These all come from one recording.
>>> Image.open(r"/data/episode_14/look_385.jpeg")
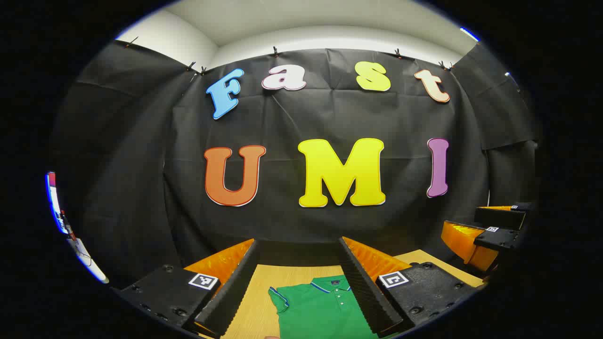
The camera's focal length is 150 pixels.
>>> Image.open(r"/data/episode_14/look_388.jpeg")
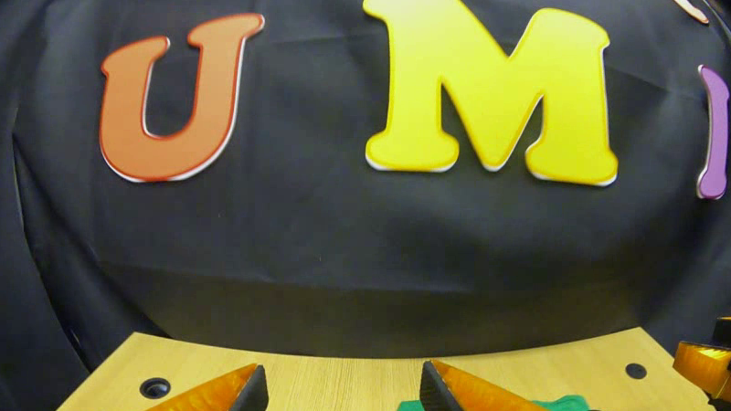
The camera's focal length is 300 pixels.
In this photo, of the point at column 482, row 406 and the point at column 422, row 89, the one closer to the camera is the point at column 482, row 406.
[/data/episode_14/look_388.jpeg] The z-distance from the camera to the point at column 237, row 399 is 3.2 inches.
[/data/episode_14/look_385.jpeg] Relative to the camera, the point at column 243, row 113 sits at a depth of 21.9 inches.
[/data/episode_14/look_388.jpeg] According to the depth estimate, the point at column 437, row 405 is 3.8 inches from the camera.
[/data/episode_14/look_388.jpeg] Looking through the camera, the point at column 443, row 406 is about 3.5 inches away.
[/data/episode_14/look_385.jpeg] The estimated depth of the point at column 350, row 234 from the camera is 19.4 inches.
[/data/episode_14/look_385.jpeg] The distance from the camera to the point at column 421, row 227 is 18.9 inches.
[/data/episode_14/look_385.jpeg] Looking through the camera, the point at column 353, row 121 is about 20.3 inches away.
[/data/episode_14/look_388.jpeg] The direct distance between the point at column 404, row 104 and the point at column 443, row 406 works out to 13.5 inches.
